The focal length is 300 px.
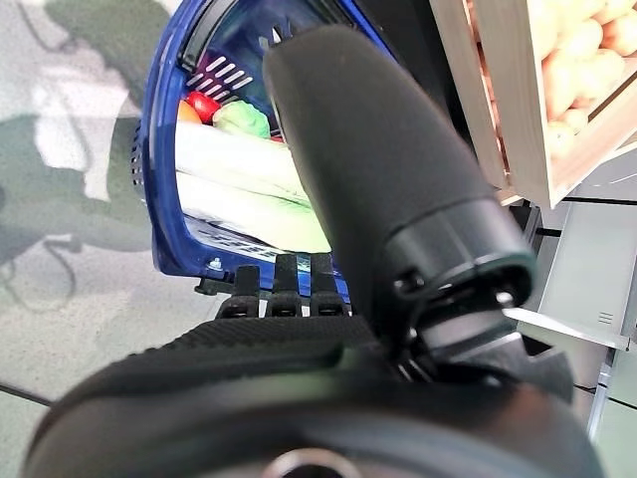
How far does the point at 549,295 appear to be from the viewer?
147.3cm

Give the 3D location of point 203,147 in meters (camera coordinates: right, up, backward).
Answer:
(-0.146, 0.113, -0.399)

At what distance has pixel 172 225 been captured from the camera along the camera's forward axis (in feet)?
0.755

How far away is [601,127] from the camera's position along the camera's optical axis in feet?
1.438

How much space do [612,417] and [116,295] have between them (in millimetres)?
1970

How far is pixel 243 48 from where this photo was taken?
0.381 metres

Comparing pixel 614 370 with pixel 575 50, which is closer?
pixel 575 50

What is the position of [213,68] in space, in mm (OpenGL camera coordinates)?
(-142, 232, -426)

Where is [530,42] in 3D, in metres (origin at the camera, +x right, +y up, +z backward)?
(0.214, 0.189, -0.296)

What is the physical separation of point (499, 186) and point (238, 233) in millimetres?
453

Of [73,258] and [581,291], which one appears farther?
[581,291]

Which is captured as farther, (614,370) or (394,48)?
(614,370)

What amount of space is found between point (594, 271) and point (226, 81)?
5.733ft

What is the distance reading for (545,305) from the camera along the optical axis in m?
1.465

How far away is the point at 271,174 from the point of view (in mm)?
440

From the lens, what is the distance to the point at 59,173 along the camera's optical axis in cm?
42.7

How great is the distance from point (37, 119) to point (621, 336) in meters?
1.904

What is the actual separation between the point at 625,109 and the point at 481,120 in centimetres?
21.5

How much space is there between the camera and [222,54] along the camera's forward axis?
0.397 m

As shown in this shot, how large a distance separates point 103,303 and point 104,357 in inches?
3.62

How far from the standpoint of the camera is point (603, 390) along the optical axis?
4.362 ft
